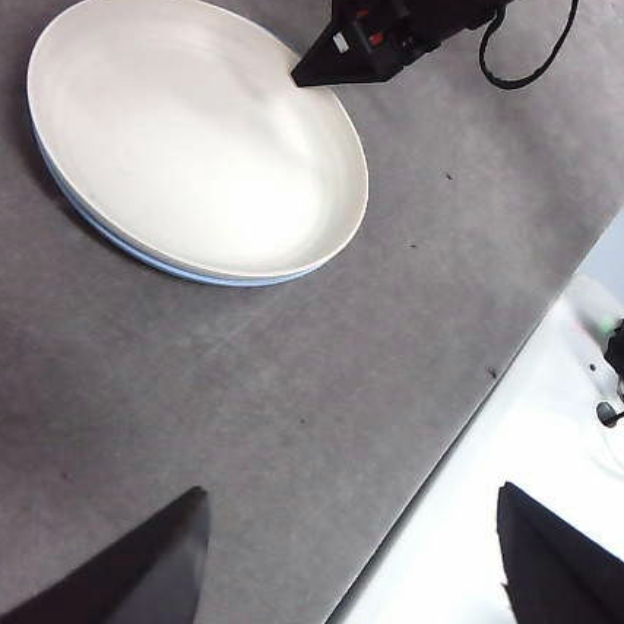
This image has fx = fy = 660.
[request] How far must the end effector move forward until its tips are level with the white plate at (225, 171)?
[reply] 32.7 cm.
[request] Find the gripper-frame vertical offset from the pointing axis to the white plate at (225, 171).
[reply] Up 2.6 cm.
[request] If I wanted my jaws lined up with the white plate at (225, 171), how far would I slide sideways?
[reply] Left 8.3 cm.
